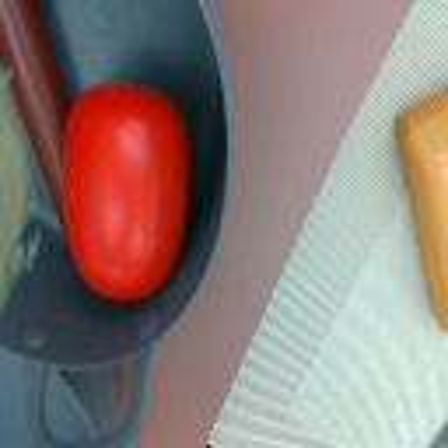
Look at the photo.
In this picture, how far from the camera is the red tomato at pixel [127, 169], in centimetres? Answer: 15.1 cm from the camera.
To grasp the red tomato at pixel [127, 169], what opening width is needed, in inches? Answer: About 1.8 in, judging by the image.
